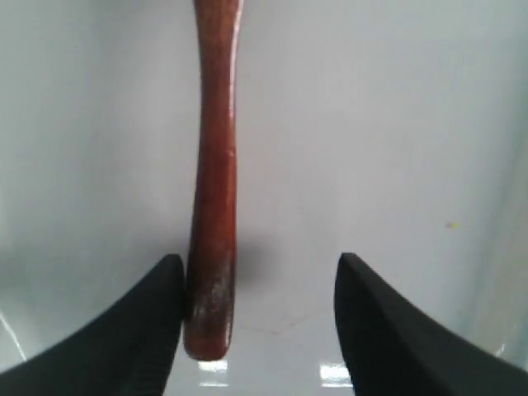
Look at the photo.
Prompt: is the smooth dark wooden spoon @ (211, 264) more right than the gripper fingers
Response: no

